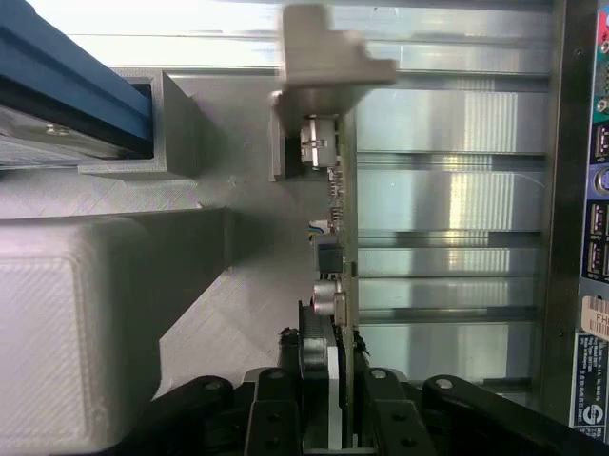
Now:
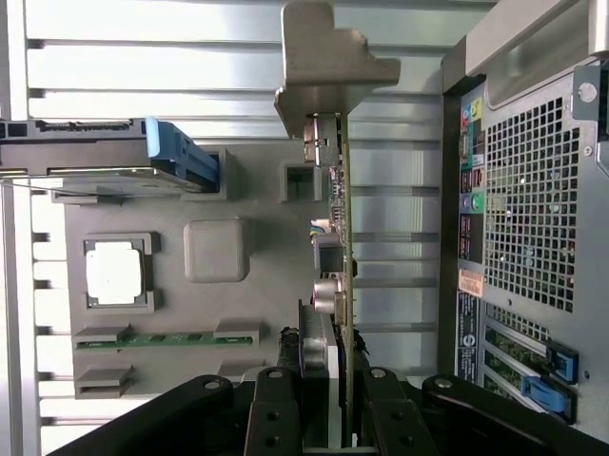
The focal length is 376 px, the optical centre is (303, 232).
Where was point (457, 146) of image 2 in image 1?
[587, 80]
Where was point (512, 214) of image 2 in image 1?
out of view
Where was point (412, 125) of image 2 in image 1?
[500, 50]
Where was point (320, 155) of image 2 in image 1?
moved
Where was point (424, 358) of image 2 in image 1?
hidden
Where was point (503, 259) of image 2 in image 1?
out of view
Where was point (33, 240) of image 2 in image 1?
out of view
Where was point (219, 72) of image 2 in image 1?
out of view
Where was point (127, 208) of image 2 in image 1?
[5, 187]
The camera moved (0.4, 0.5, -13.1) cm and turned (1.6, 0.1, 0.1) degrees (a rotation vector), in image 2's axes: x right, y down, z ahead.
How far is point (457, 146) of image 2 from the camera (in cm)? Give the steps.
In image 1: (587, 80)
Lens distortion: small
Corrected for the turn = (587, 80) rotated by (-1.6, -0.1, -0.1) degrees = (583, 92)
Shift in x = 583 - 457 = 126 px
Pixels from centre = 583 - 303 = 280 px
Depth = (focal length * move right - pixels from centre * move ahead) / shift = (376 * 0.4 - 280 * (-13.1)) / 126 = (150.4 - (-3668)) / 126 = 3818.4 / 126 = 30.3 cm
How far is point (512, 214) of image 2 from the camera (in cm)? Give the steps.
In image 1: out of view, so can't triangulate
Estimated depth ≈ 23.6 cm
